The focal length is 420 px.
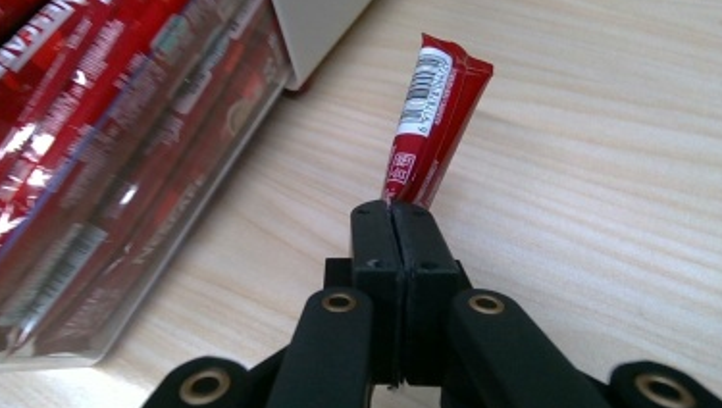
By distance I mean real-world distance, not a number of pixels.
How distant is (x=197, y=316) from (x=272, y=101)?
0.287 feet

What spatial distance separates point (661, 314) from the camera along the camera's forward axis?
5.53 inches

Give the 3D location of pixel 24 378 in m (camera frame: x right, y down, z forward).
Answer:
(-0.123, 0.064, 0.147)

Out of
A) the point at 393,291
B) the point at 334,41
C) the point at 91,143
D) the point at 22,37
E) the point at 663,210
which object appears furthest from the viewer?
the point at 334,41

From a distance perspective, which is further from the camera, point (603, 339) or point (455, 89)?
point (603, 339)

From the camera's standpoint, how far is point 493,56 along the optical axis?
197mm

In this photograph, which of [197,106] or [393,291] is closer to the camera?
[393,291]

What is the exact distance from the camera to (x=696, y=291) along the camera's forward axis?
0.469ft

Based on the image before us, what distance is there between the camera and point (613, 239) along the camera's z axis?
0.503 ft

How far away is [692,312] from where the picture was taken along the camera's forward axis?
140 mm

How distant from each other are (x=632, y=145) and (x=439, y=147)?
0.104 m

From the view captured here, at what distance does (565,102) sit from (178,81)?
6.07 inches

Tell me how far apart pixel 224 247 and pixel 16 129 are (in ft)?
0.251

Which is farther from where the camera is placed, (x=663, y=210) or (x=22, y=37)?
(x=663, y=210)

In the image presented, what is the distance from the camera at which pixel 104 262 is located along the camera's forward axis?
12.8 cm

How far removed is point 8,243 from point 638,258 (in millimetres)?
191

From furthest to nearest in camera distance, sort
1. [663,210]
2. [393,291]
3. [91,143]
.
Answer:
[663,210]
[91,143]
[393,291]

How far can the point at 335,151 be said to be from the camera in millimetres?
180

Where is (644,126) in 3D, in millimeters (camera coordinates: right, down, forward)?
(115, -32, 173)

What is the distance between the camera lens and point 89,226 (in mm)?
118

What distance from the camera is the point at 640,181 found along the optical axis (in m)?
0.162

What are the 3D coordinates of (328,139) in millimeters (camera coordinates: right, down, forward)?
(-15, -28, 184)
